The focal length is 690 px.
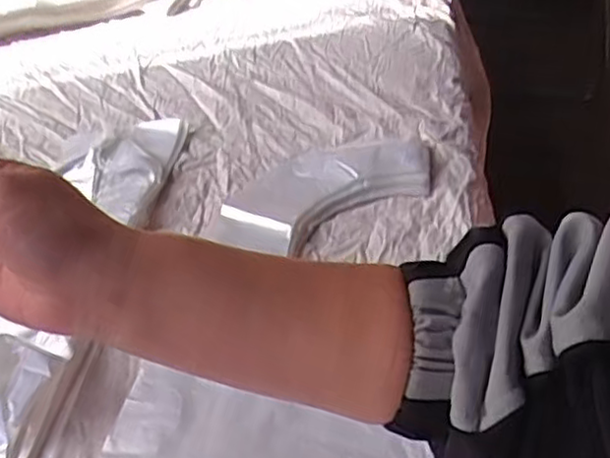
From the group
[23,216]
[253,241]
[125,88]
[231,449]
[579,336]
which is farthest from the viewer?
[125,88]

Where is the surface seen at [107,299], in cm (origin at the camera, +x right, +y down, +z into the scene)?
(-8.6, 3.1, 30.2)

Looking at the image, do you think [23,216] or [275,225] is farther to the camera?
[275,225]

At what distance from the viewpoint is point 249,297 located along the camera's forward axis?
299 millimetres

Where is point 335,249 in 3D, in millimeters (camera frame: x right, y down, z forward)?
(25, 16, 557)

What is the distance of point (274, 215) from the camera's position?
56.4 cm

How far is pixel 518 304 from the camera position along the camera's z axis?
0.30 m

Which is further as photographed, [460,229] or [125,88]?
[125,88]

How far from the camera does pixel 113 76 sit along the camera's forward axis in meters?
0.79

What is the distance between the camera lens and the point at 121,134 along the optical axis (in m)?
0.69

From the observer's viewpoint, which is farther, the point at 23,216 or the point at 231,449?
the point at 231,449

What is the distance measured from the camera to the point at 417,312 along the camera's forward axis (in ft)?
1.00

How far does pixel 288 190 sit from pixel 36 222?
327 mm

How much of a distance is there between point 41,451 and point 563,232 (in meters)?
0.35

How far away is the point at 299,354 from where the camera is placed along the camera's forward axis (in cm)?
30.1

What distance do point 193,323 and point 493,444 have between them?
0.14 metres

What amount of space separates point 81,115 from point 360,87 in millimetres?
303

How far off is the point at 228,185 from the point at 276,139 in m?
0.08

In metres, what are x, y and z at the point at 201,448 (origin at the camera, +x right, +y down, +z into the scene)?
(-0.064, 0.135, 0.430)

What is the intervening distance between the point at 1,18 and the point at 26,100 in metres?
0.16

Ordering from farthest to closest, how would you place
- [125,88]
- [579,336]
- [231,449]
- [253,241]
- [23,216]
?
[125,88] → [253,241] → [231,449] → [23,216] → [579,336]

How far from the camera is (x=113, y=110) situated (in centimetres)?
73.5

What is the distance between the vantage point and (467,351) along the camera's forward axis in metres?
0.29
